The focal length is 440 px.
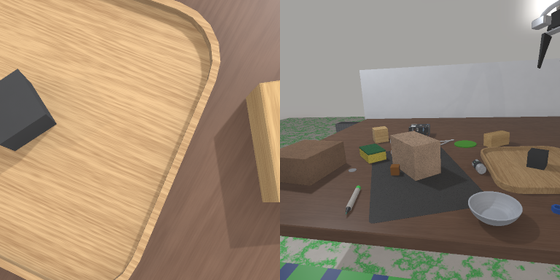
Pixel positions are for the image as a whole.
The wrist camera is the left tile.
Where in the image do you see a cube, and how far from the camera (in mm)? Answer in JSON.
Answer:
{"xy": [14, 111], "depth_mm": 357}

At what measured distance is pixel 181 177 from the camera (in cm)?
39.8

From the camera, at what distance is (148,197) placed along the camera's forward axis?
0.393 meters

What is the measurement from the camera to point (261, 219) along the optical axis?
1.288ft

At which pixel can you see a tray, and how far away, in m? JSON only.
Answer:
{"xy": [89, 78], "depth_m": 0.408}

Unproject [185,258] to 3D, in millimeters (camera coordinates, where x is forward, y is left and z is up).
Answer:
(388, -39, -102)

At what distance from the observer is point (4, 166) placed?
0.398m

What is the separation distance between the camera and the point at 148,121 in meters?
0.402

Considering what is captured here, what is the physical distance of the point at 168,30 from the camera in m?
0.414

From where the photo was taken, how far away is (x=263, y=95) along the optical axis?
1.173 feet

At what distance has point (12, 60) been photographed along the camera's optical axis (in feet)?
1.351
